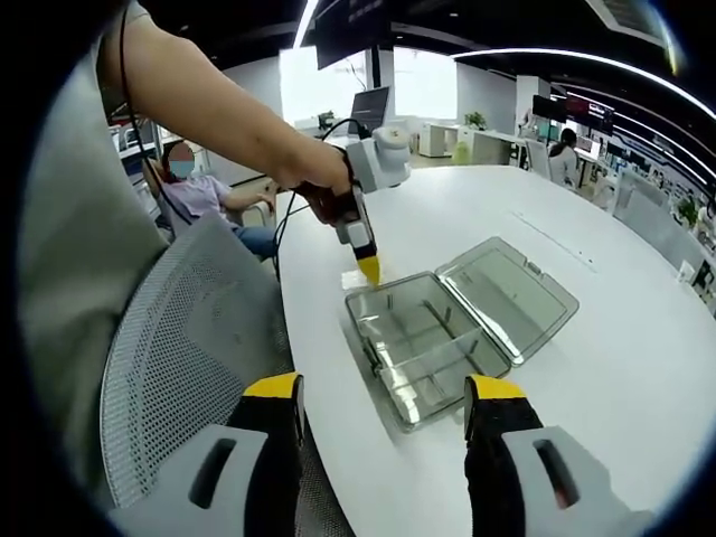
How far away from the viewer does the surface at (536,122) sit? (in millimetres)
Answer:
2677 millimetres
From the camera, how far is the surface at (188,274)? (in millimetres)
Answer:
201 millimetres
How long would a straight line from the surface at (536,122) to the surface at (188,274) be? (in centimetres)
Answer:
456.5 centimetres
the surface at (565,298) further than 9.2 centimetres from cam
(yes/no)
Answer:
yes
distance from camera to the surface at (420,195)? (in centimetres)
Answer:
65.3 centimetres
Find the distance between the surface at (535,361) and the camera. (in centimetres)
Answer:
22.9 centimetres
